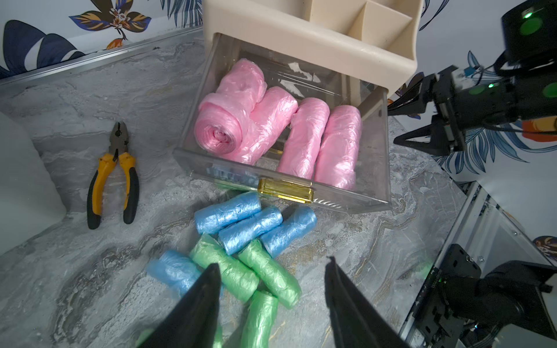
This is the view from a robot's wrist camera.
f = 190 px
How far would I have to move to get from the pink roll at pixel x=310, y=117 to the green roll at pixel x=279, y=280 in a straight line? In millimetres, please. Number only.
225

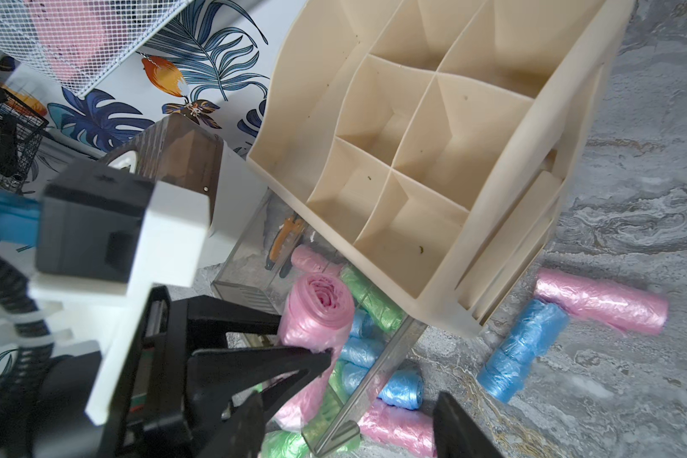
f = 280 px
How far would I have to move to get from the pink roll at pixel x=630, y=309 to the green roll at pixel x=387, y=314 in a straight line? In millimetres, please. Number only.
251

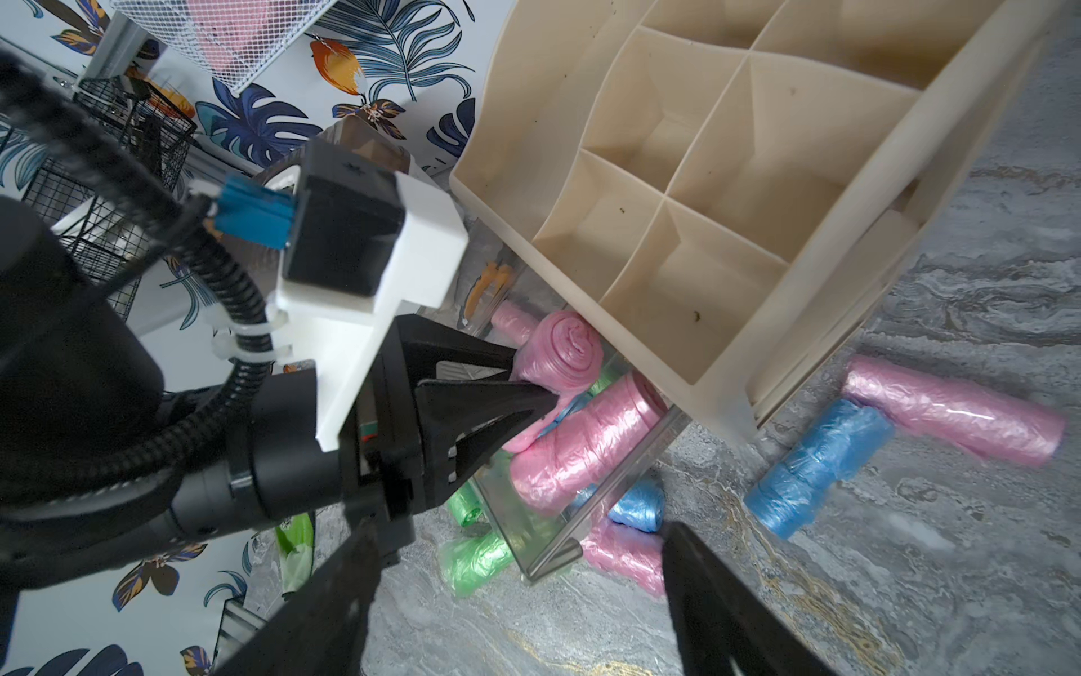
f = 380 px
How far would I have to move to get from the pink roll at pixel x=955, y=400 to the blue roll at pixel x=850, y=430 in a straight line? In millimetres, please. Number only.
63

